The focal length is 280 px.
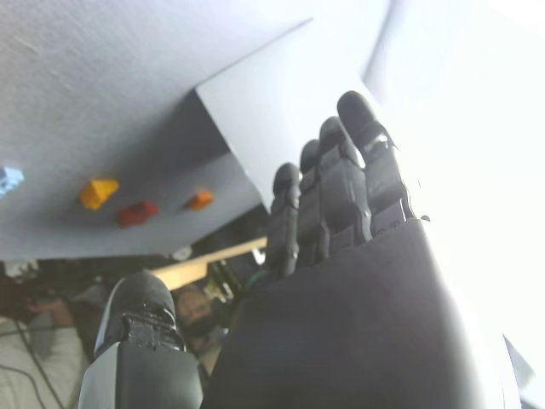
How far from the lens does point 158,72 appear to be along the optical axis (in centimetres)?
23.6

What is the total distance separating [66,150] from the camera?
0.258 m

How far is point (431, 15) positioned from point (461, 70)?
75 millimetres

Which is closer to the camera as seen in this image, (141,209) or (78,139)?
(78,139)

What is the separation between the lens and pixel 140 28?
192mm

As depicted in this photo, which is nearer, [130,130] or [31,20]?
[31,20]

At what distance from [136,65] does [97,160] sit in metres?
0.128

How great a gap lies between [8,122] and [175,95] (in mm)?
129

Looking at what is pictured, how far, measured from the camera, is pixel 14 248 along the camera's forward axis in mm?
355

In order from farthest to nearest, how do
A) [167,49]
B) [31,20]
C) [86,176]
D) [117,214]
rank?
[117,214], [86,176], [167,49], [31,20]

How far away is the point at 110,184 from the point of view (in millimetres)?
337

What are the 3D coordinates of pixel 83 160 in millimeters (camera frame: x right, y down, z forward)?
(-211, -58, 282)

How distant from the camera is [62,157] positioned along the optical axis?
0.262 meters

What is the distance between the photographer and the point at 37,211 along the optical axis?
1.039ft

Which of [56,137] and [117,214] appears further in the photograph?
[117,214]

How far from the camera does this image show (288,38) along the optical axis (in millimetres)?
273

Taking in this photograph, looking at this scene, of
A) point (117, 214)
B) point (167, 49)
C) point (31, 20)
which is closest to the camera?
point (31, 20)

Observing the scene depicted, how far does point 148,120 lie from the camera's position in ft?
0.925

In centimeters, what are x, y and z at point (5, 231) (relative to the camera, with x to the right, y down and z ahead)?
(-32.9, 1.6, 31.4)

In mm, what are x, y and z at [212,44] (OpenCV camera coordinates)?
(-67, -147, 238)

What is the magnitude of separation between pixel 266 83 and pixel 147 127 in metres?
0.131

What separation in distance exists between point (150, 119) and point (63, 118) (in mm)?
74
